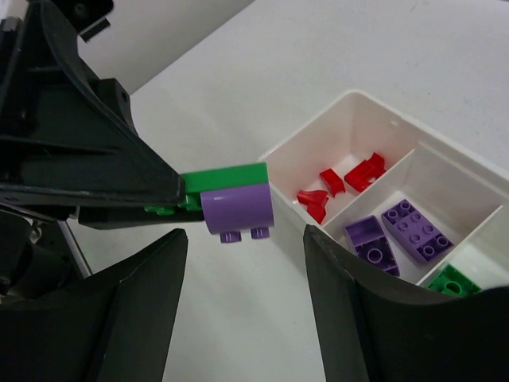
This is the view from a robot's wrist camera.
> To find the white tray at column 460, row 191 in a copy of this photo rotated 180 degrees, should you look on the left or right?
Left.
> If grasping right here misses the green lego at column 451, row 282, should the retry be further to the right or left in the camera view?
Right.
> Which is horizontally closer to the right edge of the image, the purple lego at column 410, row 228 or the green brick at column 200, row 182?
The purple lego.
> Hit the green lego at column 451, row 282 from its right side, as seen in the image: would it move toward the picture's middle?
Yes.
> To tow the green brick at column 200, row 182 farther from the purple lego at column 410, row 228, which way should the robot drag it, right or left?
Left.
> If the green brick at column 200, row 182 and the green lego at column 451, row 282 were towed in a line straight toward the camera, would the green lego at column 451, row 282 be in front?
No.
